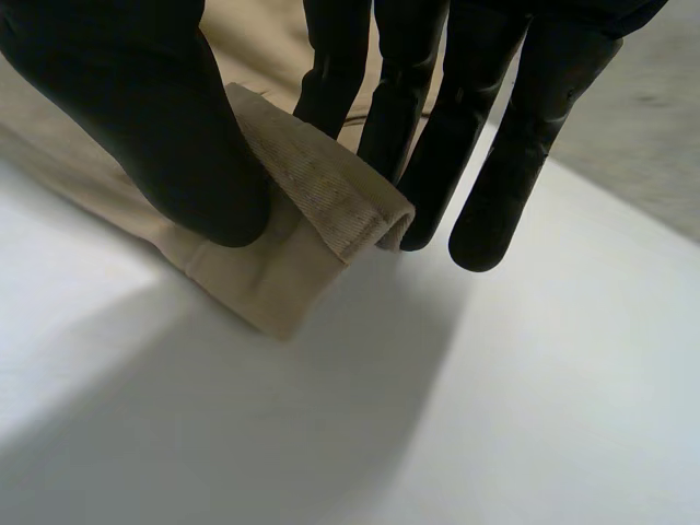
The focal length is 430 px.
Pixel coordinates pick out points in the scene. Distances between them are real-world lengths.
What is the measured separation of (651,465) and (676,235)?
15.82 inches

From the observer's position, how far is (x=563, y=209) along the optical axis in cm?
39.3

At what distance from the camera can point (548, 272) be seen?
0.876 ft

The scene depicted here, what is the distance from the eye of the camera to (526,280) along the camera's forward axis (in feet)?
0.815

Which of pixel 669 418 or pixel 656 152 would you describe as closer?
pixel 669 418

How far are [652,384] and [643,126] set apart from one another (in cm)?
38.9

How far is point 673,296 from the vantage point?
0.325 metres

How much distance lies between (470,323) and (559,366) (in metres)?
0.053

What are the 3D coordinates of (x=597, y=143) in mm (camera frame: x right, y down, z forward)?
(311, -142, 528)

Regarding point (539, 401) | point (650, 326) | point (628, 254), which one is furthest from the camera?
point (628, 254)

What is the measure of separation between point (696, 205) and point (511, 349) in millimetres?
463

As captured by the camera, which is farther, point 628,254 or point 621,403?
point 628,254

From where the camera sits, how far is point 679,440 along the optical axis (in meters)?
0.225

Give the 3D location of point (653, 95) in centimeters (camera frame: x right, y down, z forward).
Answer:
(35.1, -18.6, 48.7)

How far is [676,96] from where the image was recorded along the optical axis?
47.9cm

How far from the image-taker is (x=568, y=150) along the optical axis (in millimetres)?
544

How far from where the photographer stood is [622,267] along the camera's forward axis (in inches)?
12.70

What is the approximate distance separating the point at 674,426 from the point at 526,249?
12.2 cm

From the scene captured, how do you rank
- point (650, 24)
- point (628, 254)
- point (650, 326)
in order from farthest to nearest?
1. point (650, 24)
2. point (628, 254)
3. point (650, 326)

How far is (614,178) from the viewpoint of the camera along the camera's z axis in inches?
21.03

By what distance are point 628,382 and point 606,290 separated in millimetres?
73

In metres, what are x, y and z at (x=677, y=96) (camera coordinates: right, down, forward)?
(0.372, -0.182, 0.479)

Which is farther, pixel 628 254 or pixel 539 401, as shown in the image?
pixel 628 254
